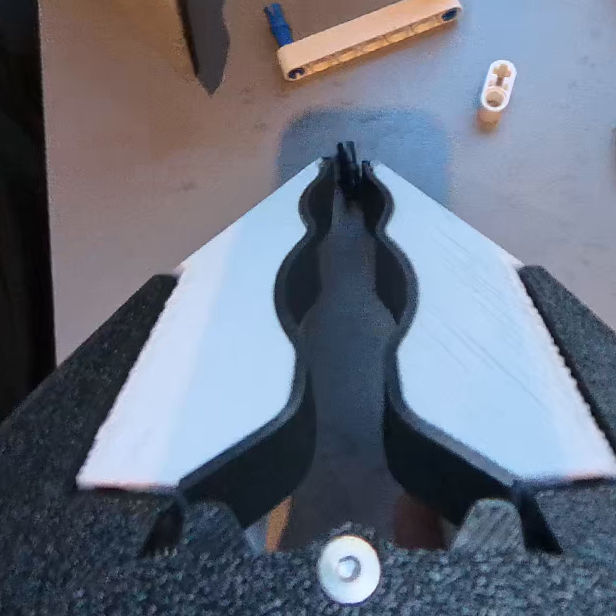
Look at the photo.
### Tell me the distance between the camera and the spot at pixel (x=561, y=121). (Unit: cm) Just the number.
14.1

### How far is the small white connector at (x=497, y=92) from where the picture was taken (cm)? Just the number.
13.7

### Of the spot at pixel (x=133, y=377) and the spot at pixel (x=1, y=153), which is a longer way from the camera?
spot at pixel (x=1, y=153)

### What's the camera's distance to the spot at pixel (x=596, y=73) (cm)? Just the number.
14.0

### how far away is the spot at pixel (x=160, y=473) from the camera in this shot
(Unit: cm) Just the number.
7.0

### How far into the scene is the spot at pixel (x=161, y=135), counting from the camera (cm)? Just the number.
16.1

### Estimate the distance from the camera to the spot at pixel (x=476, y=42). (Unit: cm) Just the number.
14.6

